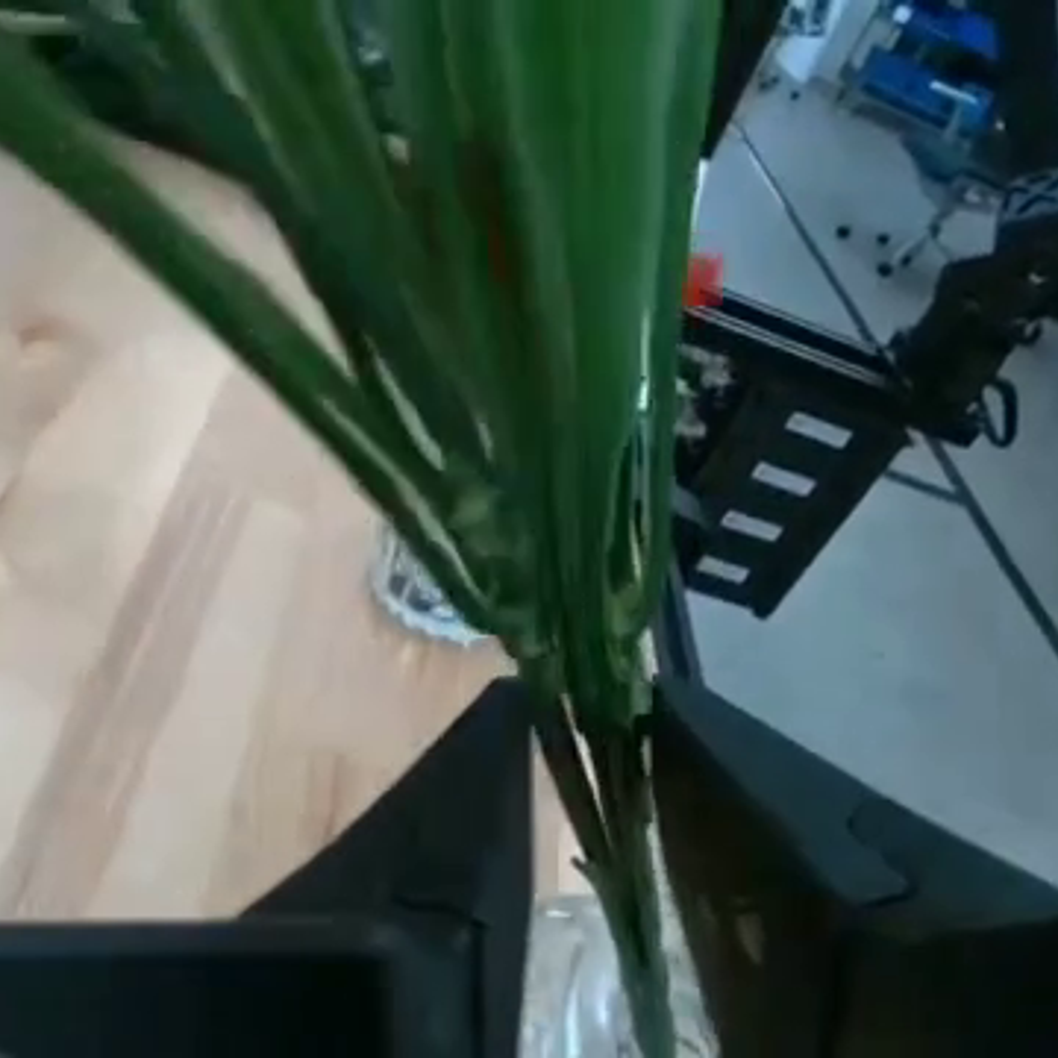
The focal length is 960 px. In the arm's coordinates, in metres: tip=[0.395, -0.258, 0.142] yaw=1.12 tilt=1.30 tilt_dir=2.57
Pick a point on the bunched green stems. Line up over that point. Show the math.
Bunched green stems: at (583, 700)
Going straight down, the gripper lands: below the picture
Error right in the picture ≈ -0.005 m
Error up in the picture ≈ -0.008 m (as if seen from straight overhead; perspective puts the point's pixel above the landing spot)
Picture right, in the arm's axes = (cos(yaw), sin(yaw)) = (cos(1.12), sin(1.12)) = (0.436, 0.900)
Picture up, in the arm's axes = (-sin(yaw), cos(yaw)) = (-0.900, 0.436)
Move = error right × picture right + error up × picture up = -0.005 × (0.436, 0.900) + (-0.008) × (-0.900, 0.436) = (0.005, -0.008) m
Target = tip + move = (0.395, -0.258) + (0.005, -0.008) = (0.400, -0.266) m
Distance to move = √(0.005² + (-0.008)²) = 0.009 m
Already lined up (within 0.02 m)? 0.009 < 0.02, so yes
